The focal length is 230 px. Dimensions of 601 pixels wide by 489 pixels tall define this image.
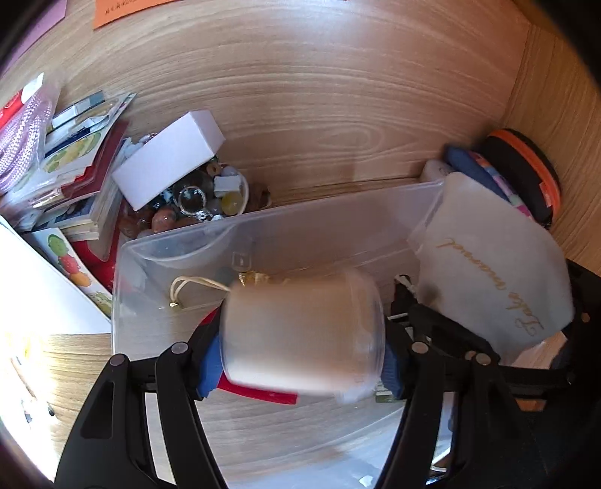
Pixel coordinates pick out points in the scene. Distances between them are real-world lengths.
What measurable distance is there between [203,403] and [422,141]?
360mm

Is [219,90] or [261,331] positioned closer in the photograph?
[261,331]

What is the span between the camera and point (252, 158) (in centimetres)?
21.2

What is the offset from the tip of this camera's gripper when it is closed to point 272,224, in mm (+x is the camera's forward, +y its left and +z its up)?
(10, 17, 47)

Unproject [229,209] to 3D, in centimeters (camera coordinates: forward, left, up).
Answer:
(15.9, 5.1, 2.5)

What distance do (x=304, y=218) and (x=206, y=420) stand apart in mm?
156

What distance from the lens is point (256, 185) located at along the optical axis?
233 millimetres

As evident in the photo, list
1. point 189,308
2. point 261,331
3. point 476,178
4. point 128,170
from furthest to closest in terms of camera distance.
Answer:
1. point 476,178
2. point 189,308
3. point 128,170
4. point 261,331

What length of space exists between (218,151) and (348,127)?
0.13 meters

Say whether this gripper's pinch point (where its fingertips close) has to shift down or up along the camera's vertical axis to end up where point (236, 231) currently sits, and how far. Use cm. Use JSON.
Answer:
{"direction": "up", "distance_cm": 4.3}

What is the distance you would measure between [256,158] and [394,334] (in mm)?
195

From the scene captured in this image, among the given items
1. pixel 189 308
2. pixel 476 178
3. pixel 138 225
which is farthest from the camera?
pixel 476 178

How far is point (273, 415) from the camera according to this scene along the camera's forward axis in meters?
0.12

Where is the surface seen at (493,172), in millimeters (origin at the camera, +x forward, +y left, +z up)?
(219, -259, 97)

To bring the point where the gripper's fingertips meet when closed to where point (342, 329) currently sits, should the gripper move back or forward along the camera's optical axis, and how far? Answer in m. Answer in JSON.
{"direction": "back", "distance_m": 0.048}

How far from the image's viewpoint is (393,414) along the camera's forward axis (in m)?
0.12

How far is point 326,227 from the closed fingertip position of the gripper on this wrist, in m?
0.06

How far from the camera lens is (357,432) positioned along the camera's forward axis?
0.384 ft

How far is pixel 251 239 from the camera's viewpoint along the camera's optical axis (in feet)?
0.48

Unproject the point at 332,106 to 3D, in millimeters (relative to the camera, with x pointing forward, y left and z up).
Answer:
(192, -30, 132)

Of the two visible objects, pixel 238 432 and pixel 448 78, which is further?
pixel 448 78

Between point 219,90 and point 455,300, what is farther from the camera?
point 219,90

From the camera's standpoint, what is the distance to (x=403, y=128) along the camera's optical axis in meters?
0.23

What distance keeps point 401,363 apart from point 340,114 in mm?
216

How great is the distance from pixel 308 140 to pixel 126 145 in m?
0.17

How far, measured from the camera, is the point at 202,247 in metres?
0.14

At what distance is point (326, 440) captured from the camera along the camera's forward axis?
114 mm
